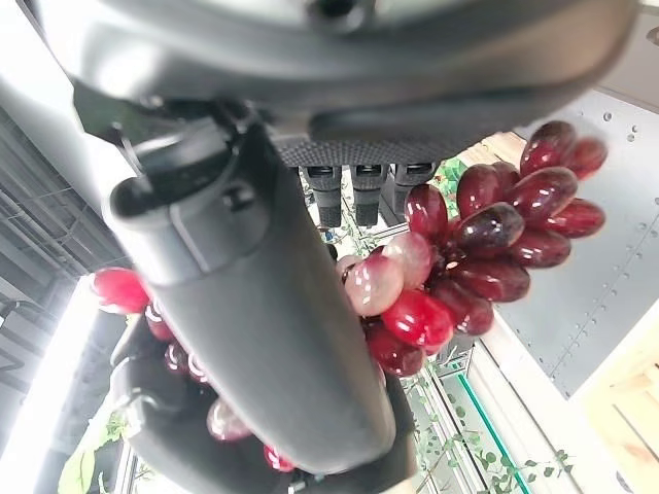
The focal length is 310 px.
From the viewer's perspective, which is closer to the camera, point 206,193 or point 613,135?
point 206,193

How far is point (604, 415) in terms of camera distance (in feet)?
1.602

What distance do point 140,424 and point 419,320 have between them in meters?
0.108

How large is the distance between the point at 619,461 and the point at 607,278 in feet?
0.923

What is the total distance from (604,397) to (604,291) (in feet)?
0.572

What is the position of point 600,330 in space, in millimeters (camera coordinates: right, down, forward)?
(501, 139, 555)

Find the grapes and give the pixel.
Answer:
[493, 236]

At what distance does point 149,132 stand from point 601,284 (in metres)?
0.693

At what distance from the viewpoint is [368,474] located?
0.469 ft

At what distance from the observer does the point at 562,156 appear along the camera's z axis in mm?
119

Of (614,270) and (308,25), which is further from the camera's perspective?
(614,270)

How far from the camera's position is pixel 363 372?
7.3cm

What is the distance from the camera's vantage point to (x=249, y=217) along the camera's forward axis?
50 mm

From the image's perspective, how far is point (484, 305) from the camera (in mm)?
104

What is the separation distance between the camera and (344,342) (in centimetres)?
6.7

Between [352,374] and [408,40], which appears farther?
[352,374]

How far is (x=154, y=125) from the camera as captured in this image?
0.160ft

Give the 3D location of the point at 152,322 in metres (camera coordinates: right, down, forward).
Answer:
(-0.076, 0.030, 0.135)
